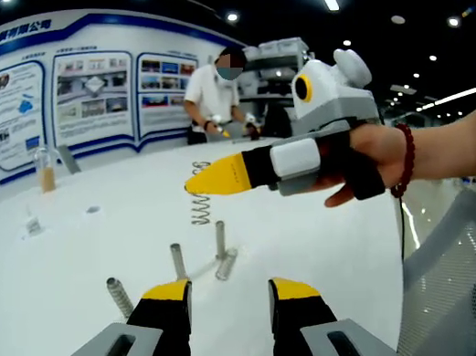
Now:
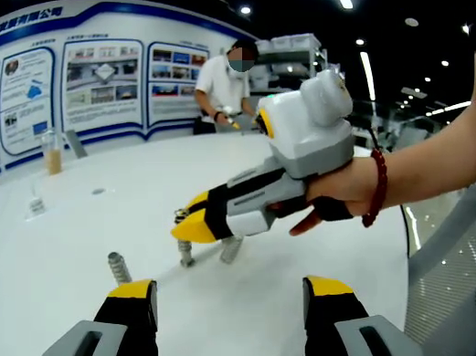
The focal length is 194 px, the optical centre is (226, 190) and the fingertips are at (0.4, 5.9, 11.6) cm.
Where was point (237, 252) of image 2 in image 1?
[231, 269]
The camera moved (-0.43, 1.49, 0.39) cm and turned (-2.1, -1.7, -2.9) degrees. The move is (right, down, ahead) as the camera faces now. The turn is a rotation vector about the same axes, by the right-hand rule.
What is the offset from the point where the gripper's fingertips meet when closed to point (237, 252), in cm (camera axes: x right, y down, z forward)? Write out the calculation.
Same point in image 1: (231, 269)
Lens distortion: small
Without the rotation = (231, 269) rotated by (2.1, 1.7, 2.9) degrees = (233, 261)
Disparity in y = 261 − 252 = 9 px, too small to triangulate
Estimated depth ≈ 24.0 cm
Right of the camera ≈ 1.4 cm
Down from the camera ≈ 8.0 cm
Offset = (right, down, depth) − fingertips = (1.4, 8.0, 24.0) − (0.4, 5.9, 11.6) = (1.0, 2.1, 12.4) cm
Between the fingers? no
